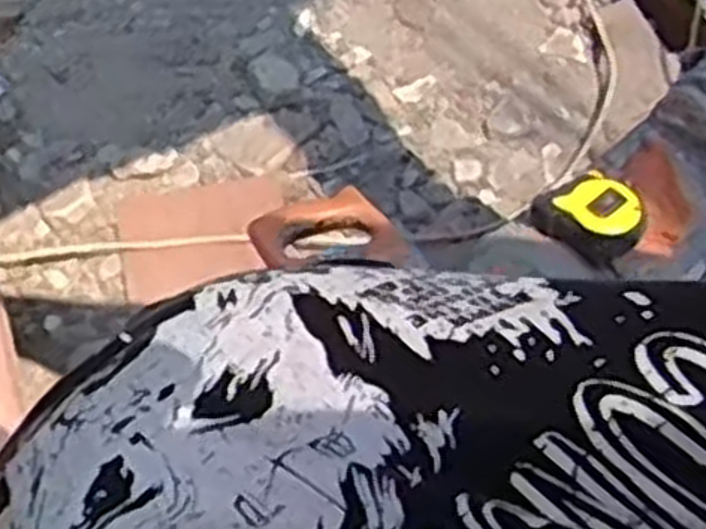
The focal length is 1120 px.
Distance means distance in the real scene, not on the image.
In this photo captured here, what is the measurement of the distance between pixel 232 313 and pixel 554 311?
0.427ft

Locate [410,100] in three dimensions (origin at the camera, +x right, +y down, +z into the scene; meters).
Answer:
(0.099, -0.283, 1.935)

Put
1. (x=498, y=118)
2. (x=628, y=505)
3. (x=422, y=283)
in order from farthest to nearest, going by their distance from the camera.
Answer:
(x=498, y=118)
(x=422, y=283)
(x=628, y=505)

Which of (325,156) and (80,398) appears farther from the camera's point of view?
(325,156)

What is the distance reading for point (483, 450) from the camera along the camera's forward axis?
0.872 ft

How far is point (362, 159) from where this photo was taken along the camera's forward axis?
5.994 ft

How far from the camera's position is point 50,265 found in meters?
1.699

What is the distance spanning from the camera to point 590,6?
204.8cm

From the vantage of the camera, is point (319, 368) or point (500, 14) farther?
point (500, 14)

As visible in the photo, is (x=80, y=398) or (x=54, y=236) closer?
(x=80, y=398)

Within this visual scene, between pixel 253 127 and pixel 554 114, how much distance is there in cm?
52.8

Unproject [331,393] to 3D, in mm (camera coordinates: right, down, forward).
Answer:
(-6, 36, 313)

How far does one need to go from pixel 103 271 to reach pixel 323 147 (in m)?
0.411

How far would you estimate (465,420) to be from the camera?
27.7 centimetres

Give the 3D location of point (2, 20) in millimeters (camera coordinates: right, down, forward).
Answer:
(-588, -410, 1860)

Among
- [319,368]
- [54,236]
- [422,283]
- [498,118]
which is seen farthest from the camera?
[498,118]

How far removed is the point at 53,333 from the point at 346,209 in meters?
0.716

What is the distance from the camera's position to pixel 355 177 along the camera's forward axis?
1830mm

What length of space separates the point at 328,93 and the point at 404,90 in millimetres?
137

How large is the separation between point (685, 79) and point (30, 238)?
104.5 centimetres

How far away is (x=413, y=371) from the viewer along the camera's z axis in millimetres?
303

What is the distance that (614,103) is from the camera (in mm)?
1990

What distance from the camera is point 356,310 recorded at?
34.4cm
